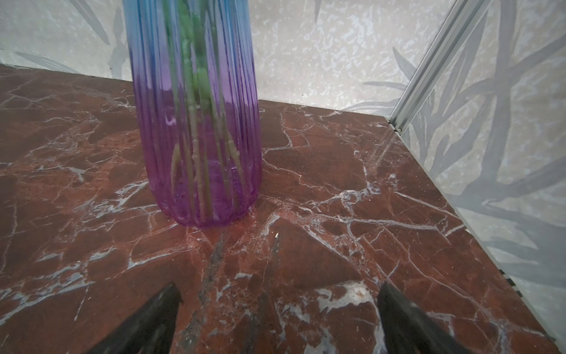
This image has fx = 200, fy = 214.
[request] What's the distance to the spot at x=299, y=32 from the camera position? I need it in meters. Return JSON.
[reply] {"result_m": 0.361}
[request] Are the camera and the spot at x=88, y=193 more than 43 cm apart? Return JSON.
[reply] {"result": false}
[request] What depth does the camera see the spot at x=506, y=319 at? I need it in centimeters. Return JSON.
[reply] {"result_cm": 18.4}
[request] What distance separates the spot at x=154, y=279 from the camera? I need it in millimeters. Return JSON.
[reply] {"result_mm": 161}
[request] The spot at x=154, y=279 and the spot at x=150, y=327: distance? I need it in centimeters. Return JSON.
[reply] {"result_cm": 10.6}
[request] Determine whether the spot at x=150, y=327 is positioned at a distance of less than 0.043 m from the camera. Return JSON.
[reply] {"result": false}
